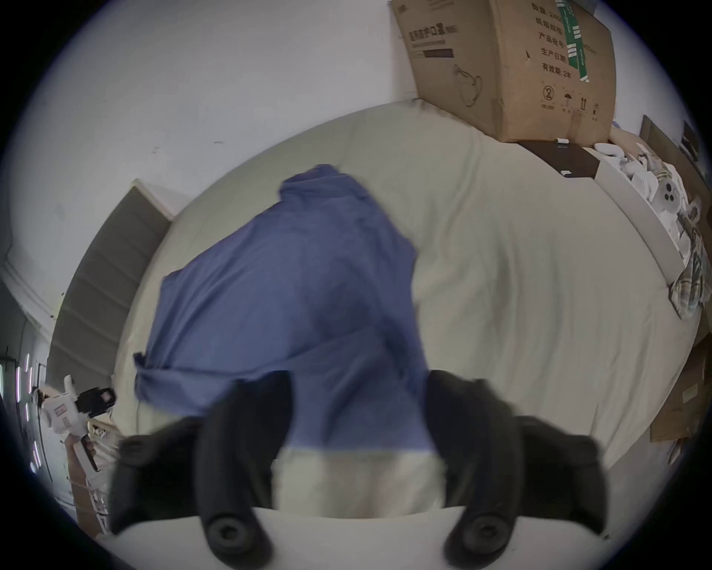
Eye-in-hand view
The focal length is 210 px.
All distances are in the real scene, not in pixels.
As the crow flies, the point at x=310, y=467 to the point at x=227, y=174 is 1.140 metres.
The range from the camera to the point at x=227, y=174 is 0.816 metres.
The distance of the point at x=281, y=196 from the point at x=208, y=383 is about 0.370 metres.
The point at x=281, y=196 lies at roughly 0.391 metres from the camera.
The distance between the lens and the point at x=224, y=313 is 0.310 metres.
The camera sees the point at x=310, y=467 at a depth of 0.163 metres.
From where the picture was taken, the point at x=277, y=164 is about 0.589 metres away.
